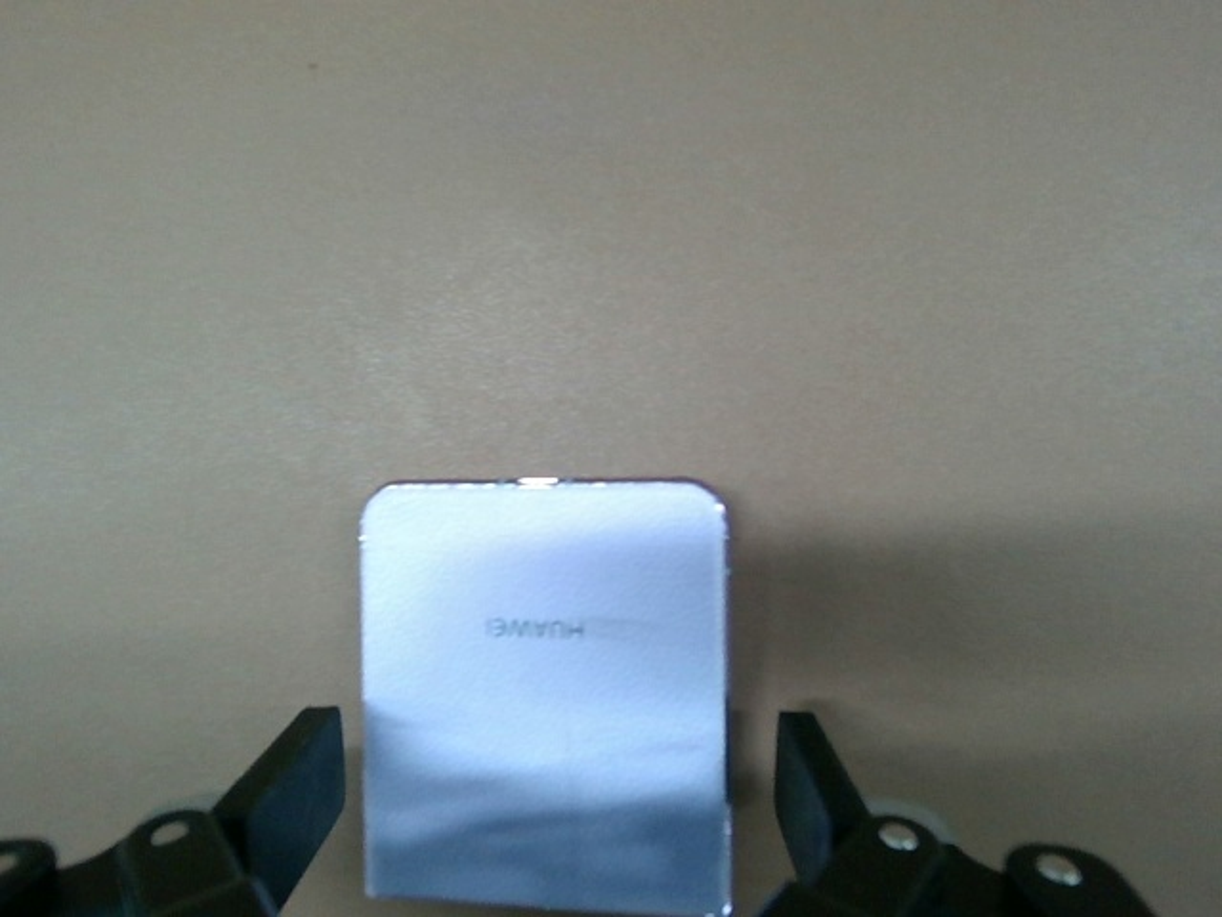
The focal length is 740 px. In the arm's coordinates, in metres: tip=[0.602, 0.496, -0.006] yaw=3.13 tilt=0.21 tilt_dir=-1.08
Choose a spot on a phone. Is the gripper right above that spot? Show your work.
Phone: pixel (545, 679)
Spot straight below the gripper: (567, 730)
Error right in the image ≈ -0.001 m
Error up in the image ≈ 0.015 m
Image right, in the arm's axes = (cos(yaw), sin(yaw)) = (cos(3.13), sin(3.13)) = (-1.000, 0.012)
Image up, in the arm's axes = (-sin(yaw), cos(yaw)) = (-0.012, -1.000)
Move = error right · image right + error up · image up = -0.001 · (-1.000, 0.012) + 0.015 · (-0.012, -1.000) = (0.001, -0.015) m
New position = tip + move = (0.602, 0.496) + (0.001, -0.015) = (0.603, 0.481) m
Distance to move = √(0.001² + (-0.015)²) = 0.015 m
Lined up (within 0.02 m)? 0.015 < 0.02, so yes
